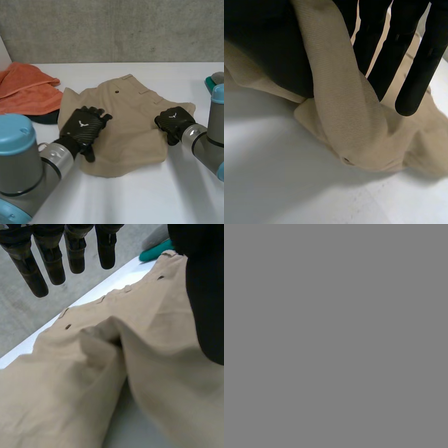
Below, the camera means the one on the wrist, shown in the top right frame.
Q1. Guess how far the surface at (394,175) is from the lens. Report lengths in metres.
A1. 0.18m

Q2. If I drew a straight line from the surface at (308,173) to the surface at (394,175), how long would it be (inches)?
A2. 3in

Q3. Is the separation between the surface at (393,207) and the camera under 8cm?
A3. No

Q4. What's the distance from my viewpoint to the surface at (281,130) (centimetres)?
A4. 15cm

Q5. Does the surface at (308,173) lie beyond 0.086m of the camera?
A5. Yes

